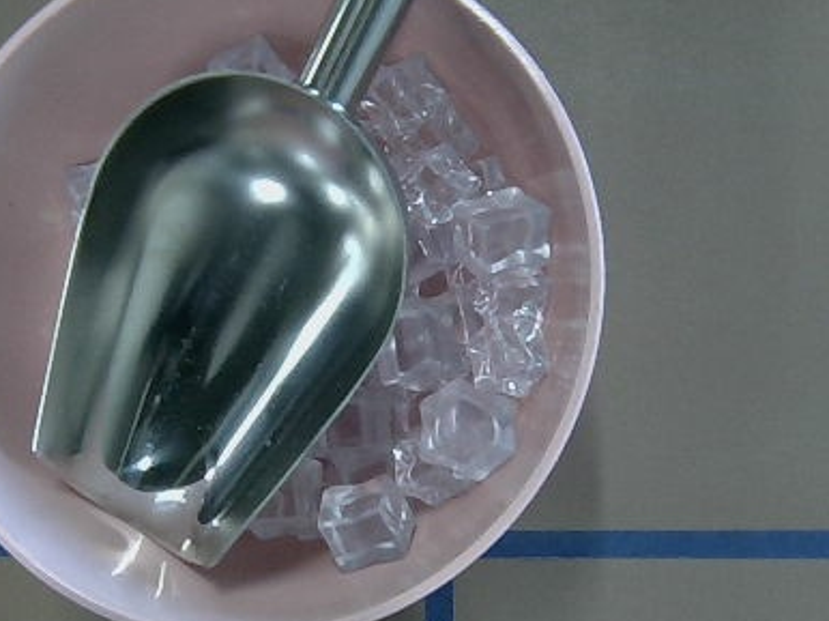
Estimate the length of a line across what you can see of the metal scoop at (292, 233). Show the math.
Actual size ≈ 9.3 cm
Edges: (92, 189), (405, 258)
Apparent size = √((405 - 92)² + (258 - 189)²) = 321 px
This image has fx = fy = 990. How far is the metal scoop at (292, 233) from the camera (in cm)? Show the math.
Depth = focal length × actual size / apparent size = 990 × 9.3 / 321 = 28.7 cm
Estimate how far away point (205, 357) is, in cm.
29.6
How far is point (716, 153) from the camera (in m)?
0.355
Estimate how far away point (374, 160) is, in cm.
27.1
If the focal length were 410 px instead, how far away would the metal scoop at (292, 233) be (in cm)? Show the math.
Depth = focal length × actual size / apparent size = 410 × 9.3 / 321 = 11.9 cm
